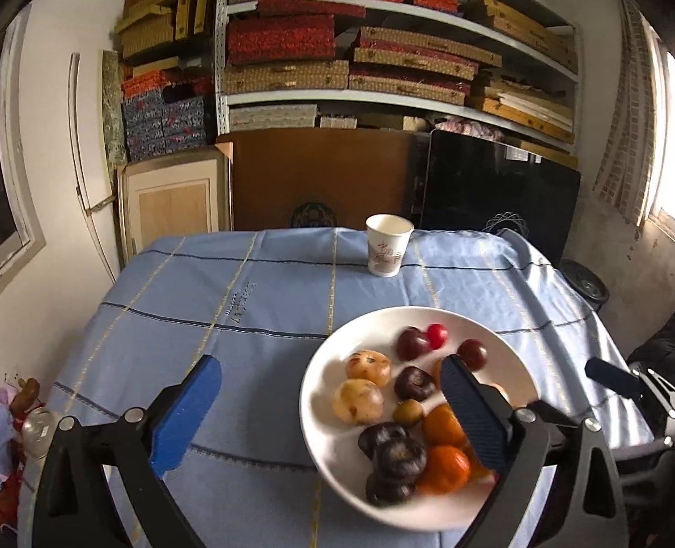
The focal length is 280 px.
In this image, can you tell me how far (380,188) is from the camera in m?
1.199

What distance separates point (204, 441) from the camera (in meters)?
0.208

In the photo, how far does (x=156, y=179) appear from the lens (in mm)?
1047

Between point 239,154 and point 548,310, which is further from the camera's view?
point 239,154

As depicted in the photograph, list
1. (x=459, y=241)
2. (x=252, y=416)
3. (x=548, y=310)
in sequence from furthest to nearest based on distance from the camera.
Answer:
(x=459, y=241) > (x=548, y=310) > (x=252, y=416)

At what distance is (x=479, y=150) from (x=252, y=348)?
119.3cm

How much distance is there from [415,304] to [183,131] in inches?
52.58

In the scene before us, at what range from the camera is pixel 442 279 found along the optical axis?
1.481ft

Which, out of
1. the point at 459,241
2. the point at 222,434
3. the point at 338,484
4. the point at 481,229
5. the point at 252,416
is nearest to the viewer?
the point at 338,484

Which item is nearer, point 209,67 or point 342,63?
point 342,63

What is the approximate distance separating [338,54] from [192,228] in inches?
40.71

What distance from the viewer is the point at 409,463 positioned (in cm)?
16.1

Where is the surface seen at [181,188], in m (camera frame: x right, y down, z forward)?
(-0.707, -0.398, 1.072)

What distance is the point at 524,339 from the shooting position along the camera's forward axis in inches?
13.14

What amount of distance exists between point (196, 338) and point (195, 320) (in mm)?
35

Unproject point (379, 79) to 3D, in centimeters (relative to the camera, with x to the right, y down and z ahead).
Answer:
(18.7, -83.4, 95.5)

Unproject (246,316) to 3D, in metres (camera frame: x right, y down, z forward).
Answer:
(-0.124, 0.057, 0.357)

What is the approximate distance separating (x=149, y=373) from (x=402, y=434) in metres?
0.290

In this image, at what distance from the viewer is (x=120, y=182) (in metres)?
1.016

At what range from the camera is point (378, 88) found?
0.978 meters

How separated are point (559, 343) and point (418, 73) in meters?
1.202

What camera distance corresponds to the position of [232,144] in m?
1.052

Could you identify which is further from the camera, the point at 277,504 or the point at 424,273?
the point at 424,273
